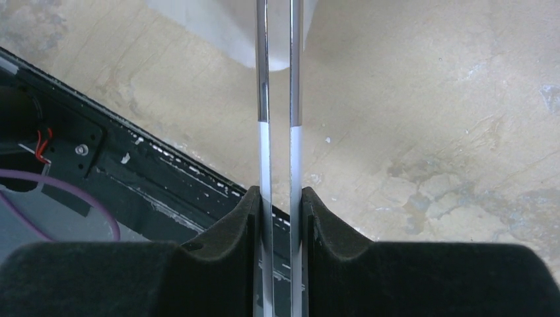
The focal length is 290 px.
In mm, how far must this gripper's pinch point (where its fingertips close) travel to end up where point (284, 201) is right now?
184

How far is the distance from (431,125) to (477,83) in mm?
60

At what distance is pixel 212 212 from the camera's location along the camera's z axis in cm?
34.0

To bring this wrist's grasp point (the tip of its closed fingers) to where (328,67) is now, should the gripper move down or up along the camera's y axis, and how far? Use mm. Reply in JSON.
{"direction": "up", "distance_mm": 117}

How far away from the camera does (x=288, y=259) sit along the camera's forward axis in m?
0.336

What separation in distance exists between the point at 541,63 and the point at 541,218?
0.161 metres

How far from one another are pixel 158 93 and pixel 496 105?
1.200ft

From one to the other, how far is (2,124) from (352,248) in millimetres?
384

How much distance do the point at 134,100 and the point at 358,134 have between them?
260mm

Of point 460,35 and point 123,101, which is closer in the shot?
point 460,35

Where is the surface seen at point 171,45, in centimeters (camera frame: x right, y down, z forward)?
(-12.7, -13.0, 31.7)

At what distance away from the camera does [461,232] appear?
0.314 metres

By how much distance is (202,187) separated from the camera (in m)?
0.337

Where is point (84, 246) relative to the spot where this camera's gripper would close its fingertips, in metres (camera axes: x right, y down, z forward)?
(-0.023, -0.006, -0.115)

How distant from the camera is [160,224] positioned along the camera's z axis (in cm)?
34.6

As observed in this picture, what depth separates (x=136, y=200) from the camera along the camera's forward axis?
1.132ft

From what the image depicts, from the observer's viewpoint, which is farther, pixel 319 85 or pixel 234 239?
pixel 319 85

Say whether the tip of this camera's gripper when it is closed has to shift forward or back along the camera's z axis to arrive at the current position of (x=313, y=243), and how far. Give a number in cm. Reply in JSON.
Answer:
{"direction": "back", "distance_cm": 7.3}

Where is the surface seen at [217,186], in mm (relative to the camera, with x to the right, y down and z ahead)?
(-80, 28, 335)

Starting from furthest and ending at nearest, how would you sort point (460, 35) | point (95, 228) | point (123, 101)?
point (95, 228)
point (123, 101)
point (460, 35)

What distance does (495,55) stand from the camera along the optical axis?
0.281 m

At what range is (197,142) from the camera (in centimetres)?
33.2

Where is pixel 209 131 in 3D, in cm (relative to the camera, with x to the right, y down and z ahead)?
(-8.7, -3.6, 32.8)

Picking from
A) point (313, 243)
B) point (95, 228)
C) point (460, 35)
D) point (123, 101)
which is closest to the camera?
point (313, 243)

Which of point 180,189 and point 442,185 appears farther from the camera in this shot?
point 180,189

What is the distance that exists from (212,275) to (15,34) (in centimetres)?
45.2

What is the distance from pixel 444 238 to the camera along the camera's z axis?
0.317 metres
